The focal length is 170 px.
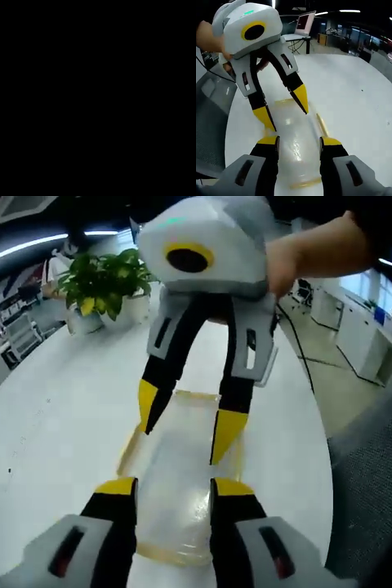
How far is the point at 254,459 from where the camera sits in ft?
0.713

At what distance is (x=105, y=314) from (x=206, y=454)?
548 mm

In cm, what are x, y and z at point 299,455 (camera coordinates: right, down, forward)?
(15.9, 9.3, 21.3)

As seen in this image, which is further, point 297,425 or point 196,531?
point 297,425

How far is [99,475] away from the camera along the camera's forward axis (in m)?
0.199

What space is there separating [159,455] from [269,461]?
0.155m

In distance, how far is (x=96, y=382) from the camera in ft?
1.147

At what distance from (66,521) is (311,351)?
8.820 ft

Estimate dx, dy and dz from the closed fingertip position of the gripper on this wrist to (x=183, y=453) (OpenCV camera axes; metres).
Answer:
(0.003, 0.030, 0.107)

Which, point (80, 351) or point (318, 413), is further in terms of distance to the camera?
point (80, 351)

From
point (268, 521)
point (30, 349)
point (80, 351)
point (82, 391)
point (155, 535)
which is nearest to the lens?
point (268, 521)

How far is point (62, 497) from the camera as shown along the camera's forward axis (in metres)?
0.165

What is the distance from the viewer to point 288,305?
11.433 feet

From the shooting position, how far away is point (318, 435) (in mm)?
233

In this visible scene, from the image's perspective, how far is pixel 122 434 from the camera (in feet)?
0.824

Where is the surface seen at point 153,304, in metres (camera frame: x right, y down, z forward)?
(-0.200, -0.438, 0.759)

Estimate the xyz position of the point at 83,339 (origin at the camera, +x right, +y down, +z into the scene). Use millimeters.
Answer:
(-438, -217, 556)

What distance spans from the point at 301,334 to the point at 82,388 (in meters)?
3.038

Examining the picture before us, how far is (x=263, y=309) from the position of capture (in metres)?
0.103

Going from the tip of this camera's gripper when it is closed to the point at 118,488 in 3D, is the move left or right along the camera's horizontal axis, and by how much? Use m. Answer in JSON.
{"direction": "left", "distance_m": 0.027}

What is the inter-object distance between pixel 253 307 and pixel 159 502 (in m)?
0.224

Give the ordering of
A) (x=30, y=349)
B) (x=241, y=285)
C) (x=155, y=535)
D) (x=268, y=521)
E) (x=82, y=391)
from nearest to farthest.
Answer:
1. (x=268, y=521)
2. (x=241, y=285)
3. (x=155, y=535)
4. (x=82, y=391)
5. (x=30, y=349)

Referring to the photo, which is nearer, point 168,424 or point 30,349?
point 168,424

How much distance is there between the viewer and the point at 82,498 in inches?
6.70

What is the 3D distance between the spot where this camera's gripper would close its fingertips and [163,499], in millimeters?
101

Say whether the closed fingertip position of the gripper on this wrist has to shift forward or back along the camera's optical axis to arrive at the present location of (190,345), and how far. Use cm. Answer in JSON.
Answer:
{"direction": "forward", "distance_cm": 3.4}

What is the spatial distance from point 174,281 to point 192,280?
0.54 inches
